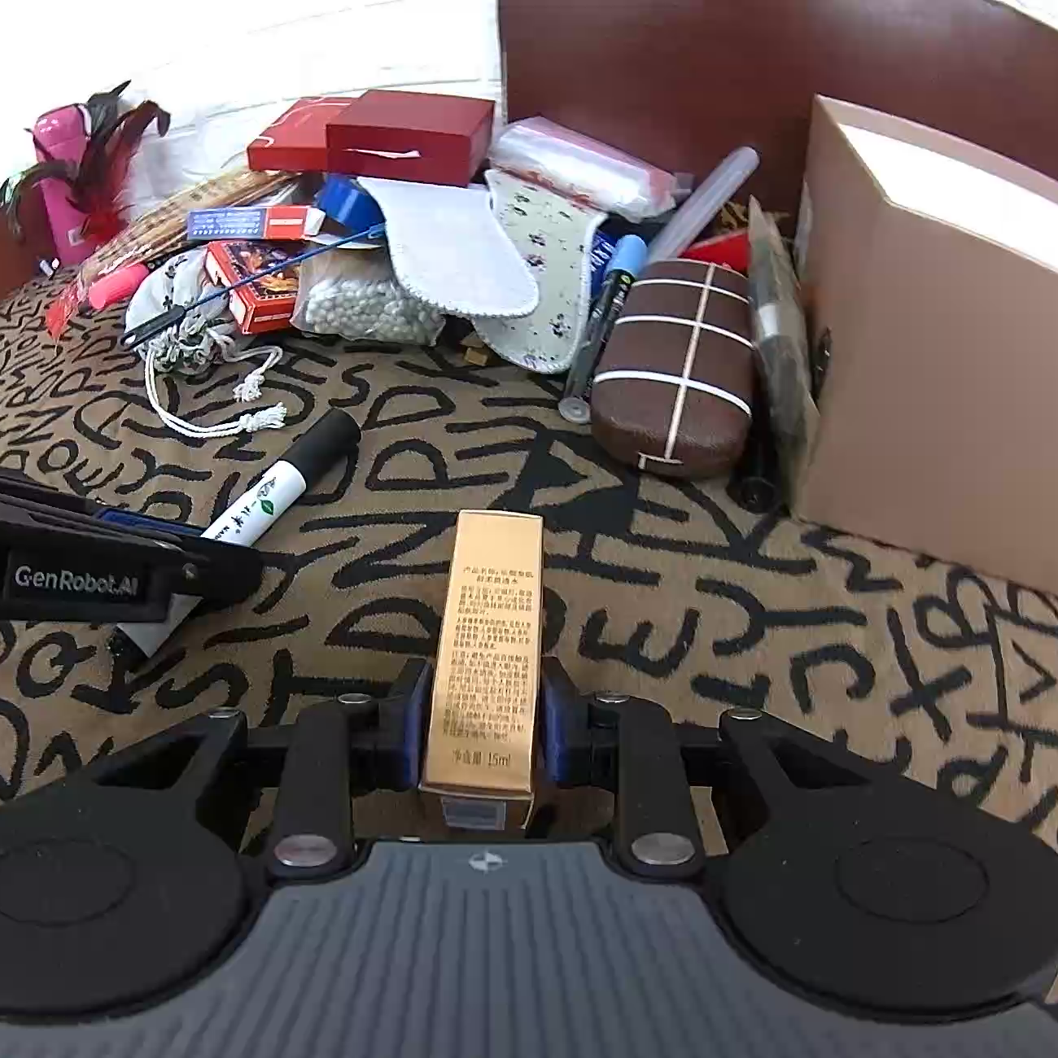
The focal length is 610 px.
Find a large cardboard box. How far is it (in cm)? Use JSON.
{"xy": [958, 343], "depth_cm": 12.8}
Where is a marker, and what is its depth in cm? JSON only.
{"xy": [290, 489], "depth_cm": 22.1}
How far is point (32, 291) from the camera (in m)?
0.48
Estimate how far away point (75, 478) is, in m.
0.25
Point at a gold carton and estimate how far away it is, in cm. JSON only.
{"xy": [482, 652], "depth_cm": 11.6}
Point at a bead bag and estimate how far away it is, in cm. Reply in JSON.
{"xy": [372, 306], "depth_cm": 27.4}
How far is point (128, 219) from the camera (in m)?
0.51
